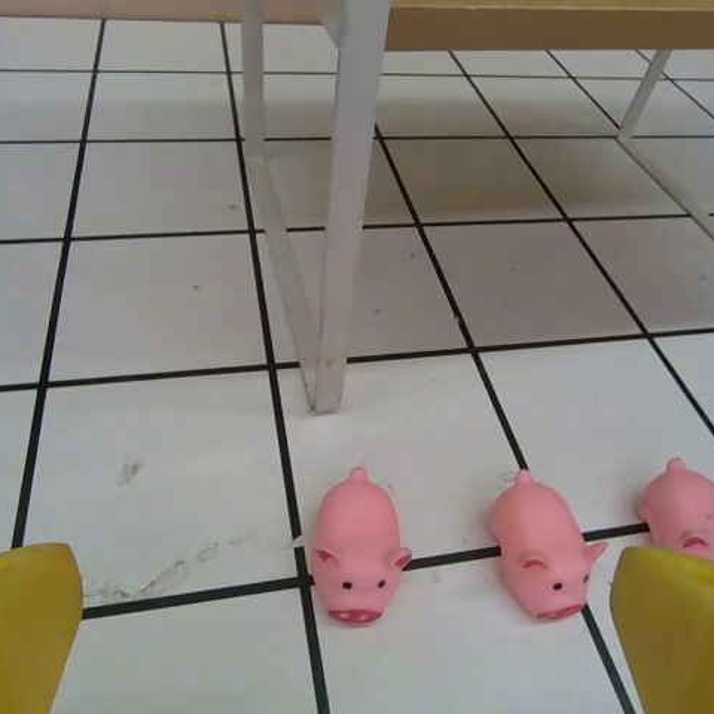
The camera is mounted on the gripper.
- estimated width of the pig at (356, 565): 1.3 inches
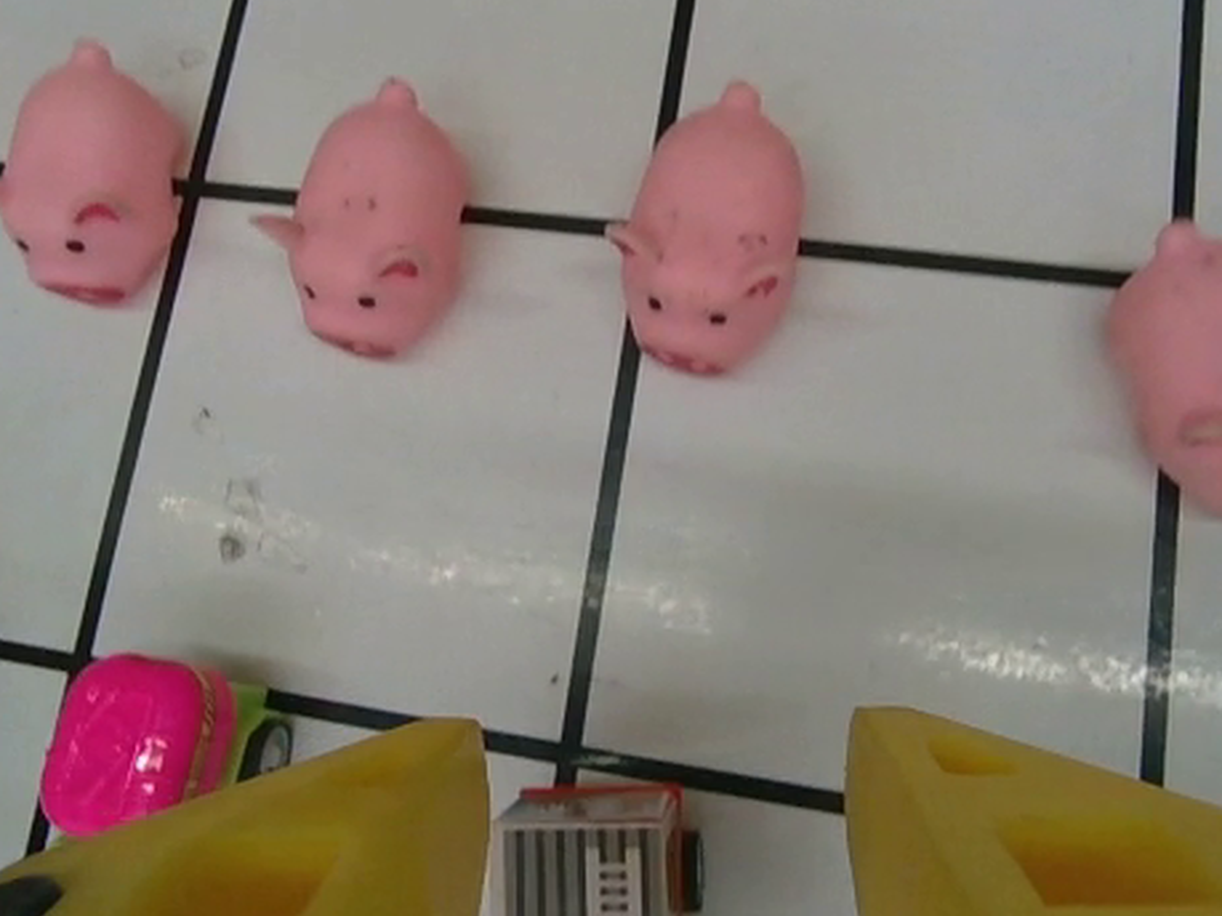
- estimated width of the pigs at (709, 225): 1.3 inches
